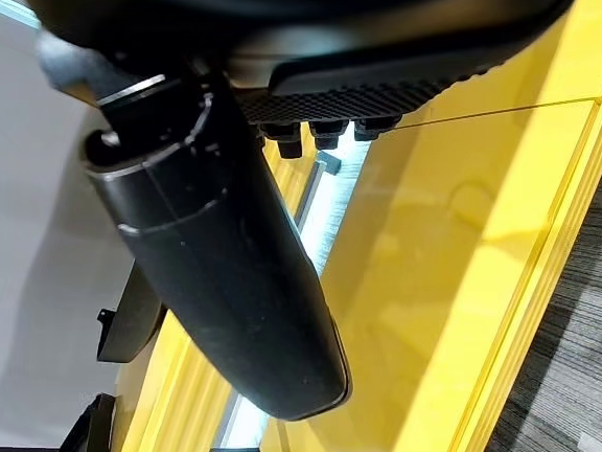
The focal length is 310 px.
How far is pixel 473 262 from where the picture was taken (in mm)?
424

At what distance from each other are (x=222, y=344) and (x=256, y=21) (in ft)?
0.205

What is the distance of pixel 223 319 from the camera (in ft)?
0.219

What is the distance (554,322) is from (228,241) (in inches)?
25.48

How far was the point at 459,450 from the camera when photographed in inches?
13.04

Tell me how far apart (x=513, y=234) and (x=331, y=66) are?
1.399 feet

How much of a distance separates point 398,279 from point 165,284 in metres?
0.519

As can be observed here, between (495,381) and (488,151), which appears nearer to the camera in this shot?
(495,381)

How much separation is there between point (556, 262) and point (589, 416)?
0.916 feet

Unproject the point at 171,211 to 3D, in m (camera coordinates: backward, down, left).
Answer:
(-0.054, -0.002, 0.022)

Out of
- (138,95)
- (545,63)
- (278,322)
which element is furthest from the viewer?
(545,63)

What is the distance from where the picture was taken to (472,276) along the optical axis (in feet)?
1.367

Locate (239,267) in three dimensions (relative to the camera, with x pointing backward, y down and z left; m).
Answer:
(-0.062, 0.008, 0.012)

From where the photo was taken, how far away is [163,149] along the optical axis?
0.165 ft

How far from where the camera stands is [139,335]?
0.968 ft

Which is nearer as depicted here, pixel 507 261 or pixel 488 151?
pixel 507 261

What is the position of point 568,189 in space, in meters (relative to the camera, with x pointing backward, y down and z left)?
(-0.359, -0.040, -0.299)

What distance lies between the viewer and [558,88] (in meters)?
0.420

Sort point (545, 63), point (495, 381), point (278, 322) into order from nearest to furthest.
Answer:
point (278, 322) < point (495, 381) < point (545, 63)

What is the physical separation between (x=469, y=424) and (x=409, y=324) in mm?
165

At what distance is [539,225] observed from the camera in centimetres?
36.7

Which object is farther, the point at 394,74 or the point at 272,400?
the point at 272,400

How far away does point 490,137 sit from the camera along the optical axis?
1.576 ft
